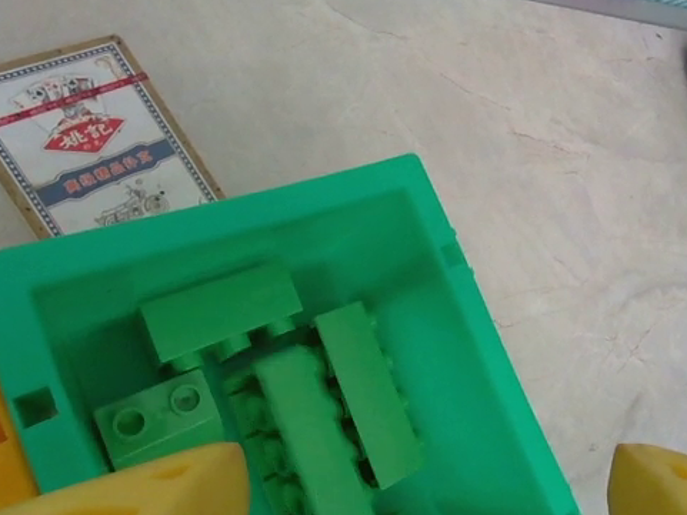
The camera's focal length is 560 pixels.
Q: Is the width of the green brick located at column 390, row 442 shorter than 3 cm? Write 1 for yes and 0 for no.
A: 1
Q: For a robot that picked up the green lego located at column 167, row 418, which way would it carry it to reach the green brick located at column 390, row 442, left or right in the frame?
A: right
